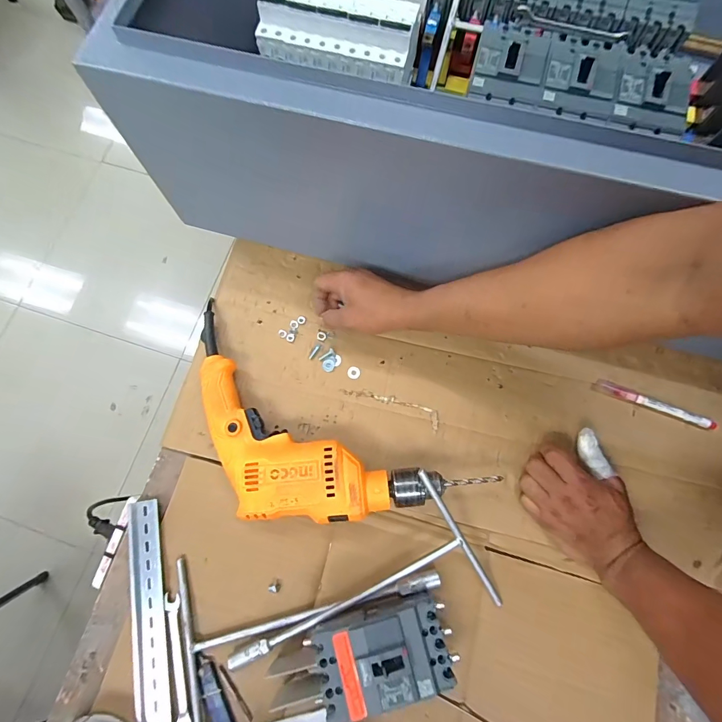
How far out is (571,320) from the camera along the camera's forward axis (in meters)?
0.329

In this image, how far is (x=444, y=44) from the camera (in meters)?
0.481

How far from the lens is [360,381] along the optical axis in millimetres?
491

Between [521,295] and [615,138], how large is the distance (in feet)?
0.435

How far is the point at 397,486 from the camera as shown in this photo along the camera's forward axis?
0.414 metres

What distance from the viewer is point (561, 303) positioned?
0.328 metres

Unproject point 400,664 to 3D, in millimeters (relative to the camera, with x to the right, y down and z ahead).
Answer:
(36, 283, 348)

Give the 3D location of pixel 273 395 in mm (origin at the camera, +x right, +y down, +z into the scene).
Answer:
(-113, 45, 486)

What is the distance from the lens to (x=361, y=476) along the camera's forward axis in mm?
407

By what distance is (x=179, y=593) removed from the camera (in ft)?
1.380

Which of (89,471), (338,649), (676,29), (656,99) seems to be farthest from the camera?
(89,471)

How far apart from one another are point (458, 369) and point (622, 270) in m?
0.227

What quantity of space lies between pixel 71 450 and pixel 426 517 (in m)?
1.154

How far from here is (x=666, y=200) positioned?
302 mm

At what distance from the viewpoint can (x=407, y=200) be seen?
0.417 m

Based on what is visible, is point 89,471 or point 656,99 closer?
point 656,99

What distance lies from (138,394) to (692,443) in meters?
1.331

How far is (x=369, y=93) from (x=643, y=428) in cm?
48.2

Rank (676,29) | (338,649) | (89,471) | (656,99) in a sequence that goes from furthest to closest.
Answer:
(89,471) > (676,29) > (656,99) > (338,649)

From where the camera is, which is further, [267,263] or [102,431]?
[102,431]

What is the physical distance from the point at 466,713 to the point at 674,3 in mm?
811

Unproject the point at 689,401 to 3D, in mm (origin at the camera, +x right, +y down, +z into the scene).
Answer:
(410, 52, 485)

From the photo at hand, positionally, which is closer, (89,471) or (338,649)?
(338,649)
